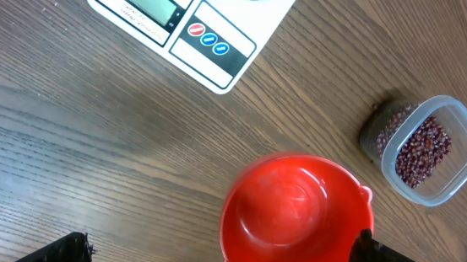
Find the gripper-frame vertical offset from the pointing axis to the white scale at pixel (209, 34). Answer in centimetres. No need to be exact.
6cm up.
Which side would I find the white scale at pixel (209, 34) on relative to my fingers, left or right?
Left.
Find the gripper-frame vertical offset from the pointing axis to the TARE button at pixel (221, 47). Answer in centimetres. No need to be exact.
5cm up.
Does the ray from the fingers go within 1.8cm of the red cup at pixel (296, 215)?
No.
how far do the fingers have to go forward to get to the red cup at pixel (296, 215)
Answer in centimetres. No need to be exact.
3cm.
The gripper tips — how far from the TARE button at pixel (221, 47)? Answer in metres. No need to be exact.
0.21m.
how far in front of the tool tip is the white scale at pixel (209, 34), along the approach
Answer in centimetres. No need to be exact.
20cm.
